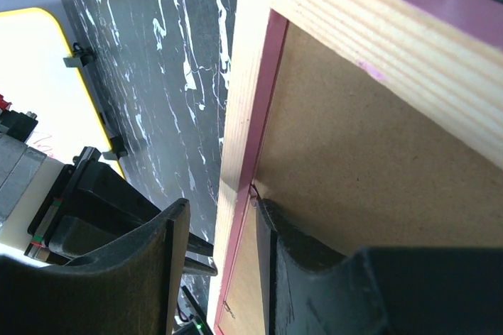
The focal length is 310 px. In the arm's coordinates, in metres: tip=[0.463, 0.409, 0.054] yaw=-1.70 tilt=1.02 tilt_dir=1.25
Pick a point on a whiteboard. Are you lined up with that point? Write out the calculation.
Whiteboard: pixel (1, 50)
Spot straight below the gripper: (244, 193)
Offset right in the image: about -0.434 m
Offset up in the image: about -0.040 m (measured in the arm's xy plane; from this camera angle, the point appears above the landing spot)
Image right, in the arm's axes = (cos(yaw), sin(yaw)) = (cos(-1.70), sin(-1.70)) = (-0.129, -0.992)
Image up, in the arm's axes = (-sin(yaw), cos(yaw)) = (0.992, -0.129)
Move = offset right * image right + offset up * image up = -0.434 * (-0.129, -0.992) + (-0.040) * (0.992, -0.129) = (0.016, 0.436) m
Target = tip + move = (0.463, 0.409) + (0.016, 0.436) = (0.479, 0.845) m
Distance to move = sqrt(0.016^2 + 0.436^2) = 0.436 m
Lined up (within 0.02 m)? 0.436 >= 0.02, so no
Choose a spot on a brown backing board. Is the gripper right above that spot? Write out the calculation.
Brown backing board: pixel (375, 180)
Spot straight below the gripper: (244, 193)
Offset right in the image: about 0.057 m
Offset up in the image: about 0.051 m
Image right, in the arm's axes = (cos(yaw), sin(yaw)) = (cos(-1.70), sin(-1.70)) = (-0.129, -0.992)
Image up, in the arm's axes = (-sin(yaw), cos(yaw)) = (0.992, -0.129)
Move = offset right * image right + offset up * image up = 0.057 * (-0.129, -0.992) + 0.051 * (0.992, -0.129) = (0.043, -0.063) m
Target = tip + move = (0.463, 0.409) + (0.043, -0.063) = (0.506, 0.346) m
Distance to move = sqrt(0.043^2 + (-0.063)^2) = 0.076 m
Lined up (within 0.02 m)? 0.076 >= 0.02, so no
